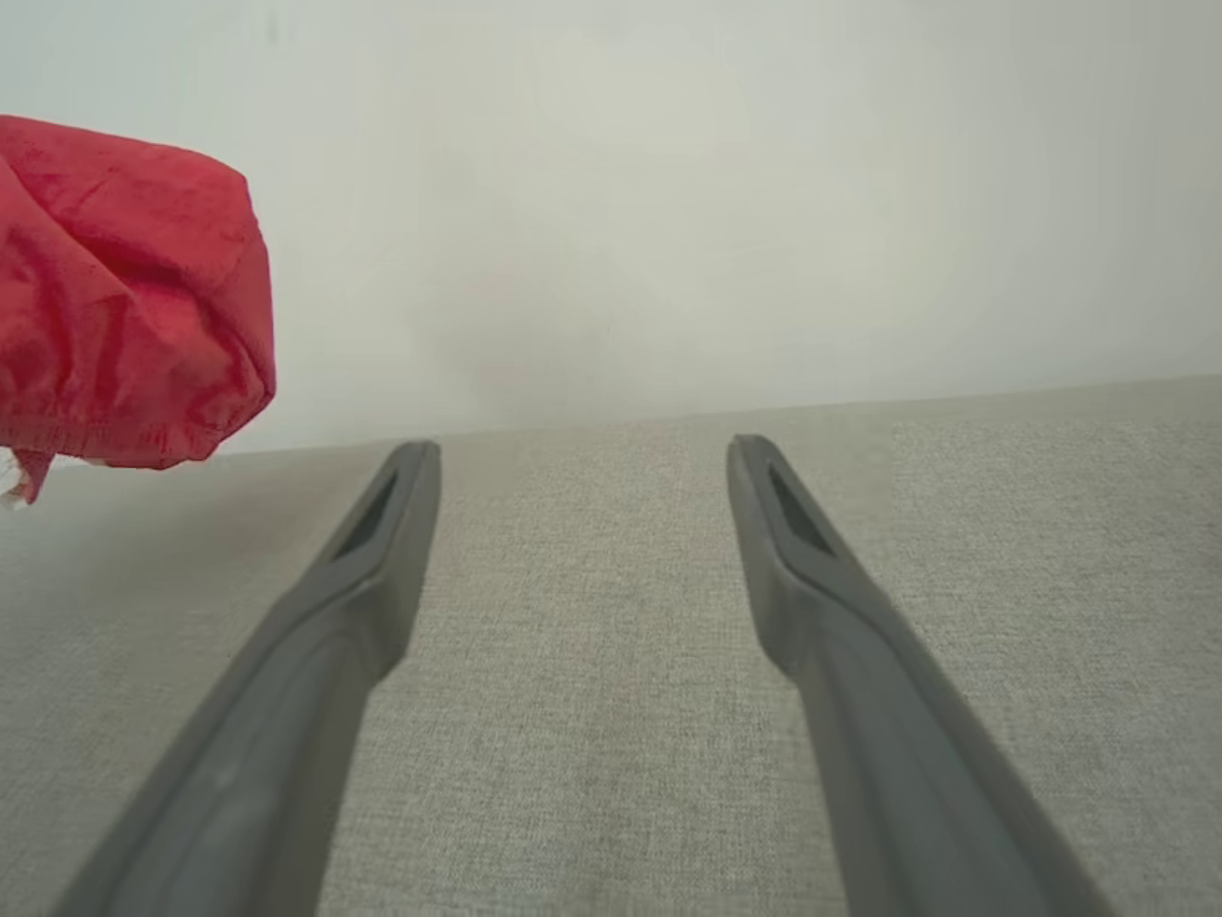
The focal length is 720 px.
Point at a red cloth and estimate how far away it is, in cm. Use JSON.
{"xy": [53, 331], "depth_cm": 23.8}
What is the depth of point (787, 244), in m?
0.499
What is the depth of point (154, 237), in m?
0.251
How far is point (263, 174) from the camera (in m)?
0.541
